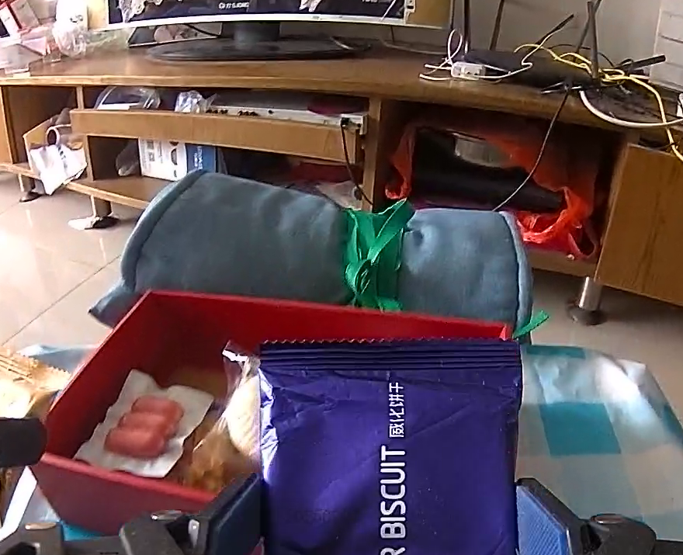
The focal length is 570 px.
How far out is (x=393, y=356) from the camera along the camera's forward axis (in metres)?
0.152

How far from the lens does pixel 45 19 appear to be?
4.966 feet

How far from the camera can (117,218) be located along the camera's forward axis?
4.503 ft

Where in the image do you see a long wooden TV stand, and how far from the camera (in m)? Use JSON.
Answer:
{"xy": [301, 77], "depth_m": 0.943}

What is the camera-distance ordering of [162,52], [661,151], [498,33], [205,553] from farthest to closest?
[162,52]
[498,33]
[661,151]
[205,553]

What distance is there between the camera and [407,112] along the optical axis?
97.9 cm

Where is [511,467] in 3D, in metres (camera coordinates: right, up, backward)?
(0.042, -0.046, -0.132)

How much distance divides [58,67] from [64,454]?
4.213ft

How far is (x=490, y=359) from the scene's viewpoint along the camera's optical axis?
0.150 metres

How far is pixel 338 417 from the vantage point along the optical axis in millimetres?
144

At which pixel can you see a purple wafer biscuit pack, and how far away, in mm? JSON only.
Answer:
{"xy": [390, 489], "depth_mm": 131}

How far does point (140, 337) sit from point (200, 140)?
2.300ft

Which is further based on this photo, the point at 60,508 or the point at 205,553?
the point at 60,508

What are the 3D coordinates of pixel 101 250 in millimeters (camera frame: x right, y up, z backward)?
(-546, 73, -1243)

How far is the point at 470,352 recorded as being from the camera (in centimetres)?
15.2

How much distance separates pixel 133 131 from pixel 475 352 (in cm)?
112.7

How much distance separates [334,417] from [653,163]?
77.7cm

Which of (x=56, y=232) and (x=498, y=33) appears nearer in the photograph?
(x=498, y=33)

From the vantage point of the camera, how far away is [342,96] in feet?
3.226
